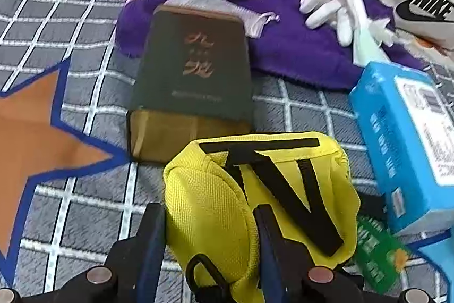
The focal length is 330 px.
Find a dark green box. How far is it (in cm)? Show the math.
Location: (193, 81)
Opposite edges: (133, 83), (251, 81)
Apparent size = sqrt((251 - 133)**2 + (83 - 81)**2) = 118 px
Real size ~ 7.8 cm
Distance = focal length * real size / apparent size = 330 * 7.8 / 118 = 21.8 cm
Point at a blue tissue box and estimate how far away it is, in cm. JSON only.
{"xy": [410, 144], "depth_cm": 22.3}
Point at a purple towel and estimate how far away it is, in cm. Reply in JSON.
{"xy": [299, 49], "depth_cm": 29.3}
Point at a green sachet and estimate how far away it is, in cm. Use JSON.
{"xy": [378, 251], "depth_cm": 21.7}
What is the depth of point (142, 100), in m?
0.191
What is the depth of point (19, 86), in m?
0.250
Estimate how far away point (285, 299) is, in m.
0.069
